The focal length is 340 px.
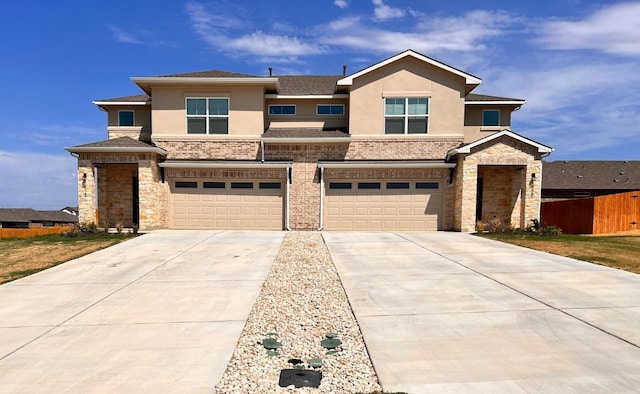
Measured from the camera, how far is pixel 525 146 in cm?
1505

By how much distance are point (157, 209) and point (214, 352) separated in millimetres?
12706

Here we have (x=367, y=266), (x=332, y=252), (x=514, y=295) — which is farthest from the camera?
(x=332, y=252)

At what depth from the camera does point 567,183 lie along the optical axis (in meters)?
27.9

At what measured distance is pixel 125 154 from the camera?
49.0 feet

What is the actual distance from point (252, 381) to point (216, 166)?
13173 mm

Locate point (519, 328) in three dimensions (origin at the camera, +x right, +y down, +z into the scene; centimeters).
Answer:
(284, 187, 480)

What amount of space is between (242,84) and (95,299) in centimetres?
1231

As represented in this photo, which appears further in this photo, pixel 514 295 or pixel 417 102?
pixel 417 102

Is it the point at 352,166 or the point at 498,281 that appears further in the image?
the point at 352,166

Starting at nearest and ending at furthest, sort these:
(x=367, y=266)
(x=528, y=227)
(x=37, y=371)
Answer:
1. (x=37, y=371)
2. (x=367, y=266)
3. (x=528, y=227)

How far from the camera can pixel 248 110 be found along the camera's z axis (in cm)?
1633

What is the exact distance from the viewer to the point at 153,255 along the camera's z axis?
1002 cm

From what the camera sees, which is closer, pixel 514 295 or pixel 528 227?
pixel 514 295

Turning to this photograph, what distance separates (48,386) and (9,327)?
2337 mm

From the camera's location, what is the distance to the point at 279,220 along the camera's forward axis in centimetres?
1620

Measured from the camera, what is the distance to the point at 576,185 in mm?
27594

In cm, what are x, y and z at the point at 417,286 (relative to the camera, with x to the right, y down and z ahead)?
(197, 181, 683)

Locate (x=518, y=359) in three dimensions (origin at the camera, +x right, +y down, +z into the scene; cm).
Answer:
(233, 191, 396)

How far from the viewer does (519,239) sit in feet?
43.2

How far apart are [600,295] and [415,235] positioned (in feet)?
26.4

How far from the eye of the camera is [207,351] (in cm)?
416

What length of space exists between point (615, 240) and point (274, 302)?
15577mm
